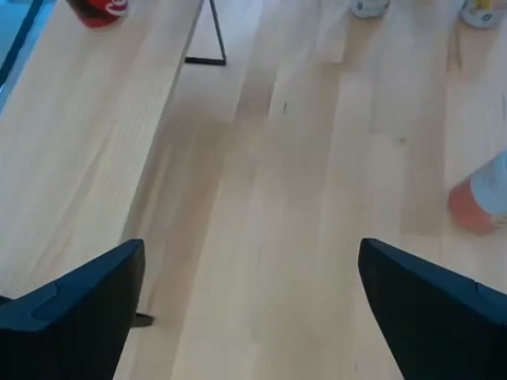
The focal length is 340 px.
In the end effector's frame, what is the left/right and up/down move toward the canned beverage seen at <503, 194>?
260 mm right / 55 mm down.

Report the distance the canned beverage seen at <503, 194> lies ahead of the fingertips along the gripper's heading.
205 mm.

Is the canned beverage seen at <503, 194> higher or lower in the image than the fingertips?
Higher.

